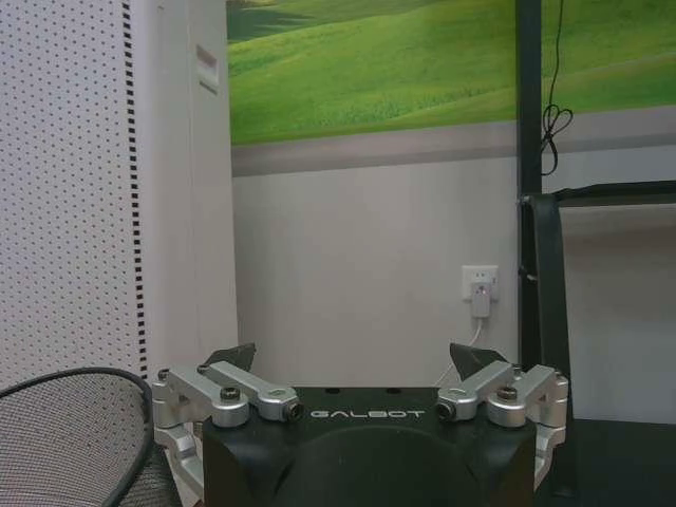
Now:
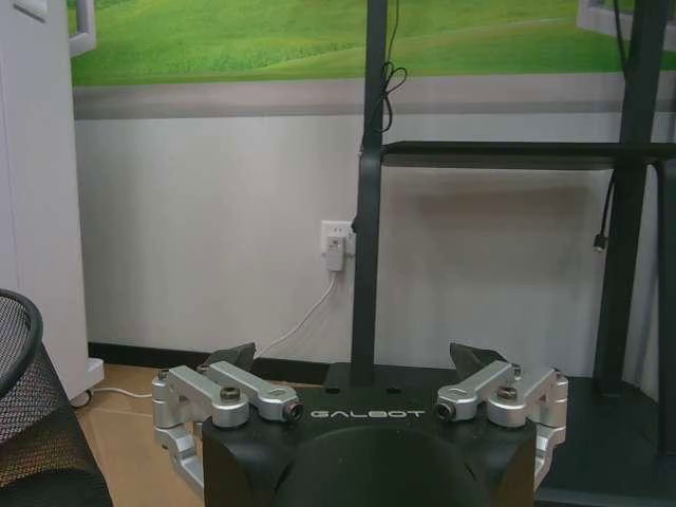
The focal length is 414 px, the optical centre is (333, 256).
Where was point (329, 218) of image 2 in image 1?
[473, 262]
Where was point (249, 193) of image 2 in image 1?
[385, 241]
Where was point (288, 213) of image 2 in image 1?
[427, 260]
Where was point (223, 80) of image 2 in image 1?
[355, 133]
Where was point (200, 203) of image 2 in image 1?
[333, 253]
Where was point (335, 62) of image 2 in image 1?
[471, 107]
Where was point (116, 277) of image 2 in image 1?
[246, 330]
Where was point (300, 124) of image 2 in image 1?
[436, 169]
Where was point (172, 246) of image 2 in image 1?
[304, 298]
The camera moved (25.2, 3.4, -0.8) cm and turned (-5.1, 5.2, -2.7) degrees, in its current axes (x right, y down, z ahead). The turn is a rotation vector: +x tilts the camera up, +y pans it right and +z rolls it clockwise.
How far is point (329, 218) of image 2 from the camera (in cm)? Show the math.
Match in image 1: (473, 262)
Lens distortion: small
Without the rotation = (473, 262) rotated by (5.1, -5.2, 2.7) degrees = (433, 231)
Shift in x = 433 - 329 = 104 px
Pixels from centre = 433 - 333 = 100 px
Depth = (focal length × move right - pixels from centre × move ahead) / shift = (414 × 25.2 - 100 × (-0.8)) / 104 = (10432.8 - (-80)) / 104 = 10512.8 / 104 = 101.1 cm
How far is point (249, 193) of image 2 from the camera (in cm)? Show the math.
Match in image 1: (385, 241)
Lens distortion: small
Without the rotation = (385, 241) rotated by (5.1, -5.2, 2.7) degrees = (349, 206)
Shift in x = 349 - 249 = 100 px
Pixels from centre = 349 - 333 = 16 px
Depth = (focal length × move right - pixels from centre × move ahead) / shift = (414 × 25.2 - 16 × (-0.8)) / 100 = (10432.8 - (-12.8)) / 100 = 10445.6 / 100 = 104.5 cm
